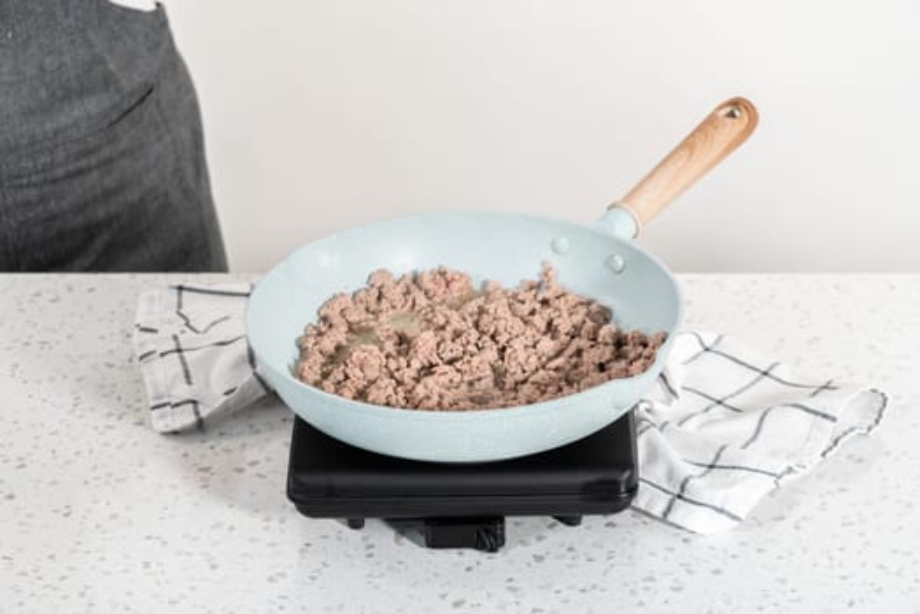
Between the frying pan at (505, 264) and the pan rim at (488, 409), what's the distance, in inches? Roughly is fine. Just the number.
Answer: 8
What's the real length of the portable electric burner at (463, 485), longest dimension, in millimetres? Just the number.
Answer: 217
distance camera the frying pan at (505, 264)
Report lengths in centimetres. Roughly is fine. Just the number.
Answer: 144
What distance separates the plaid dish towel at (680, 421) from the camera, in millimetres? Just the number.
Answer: 1399
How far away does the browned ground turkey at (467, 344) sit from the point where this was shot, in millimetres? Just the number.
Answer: 1342
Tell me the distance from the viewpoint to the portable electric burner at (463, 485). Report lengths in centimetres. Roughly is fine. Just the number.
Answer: 126
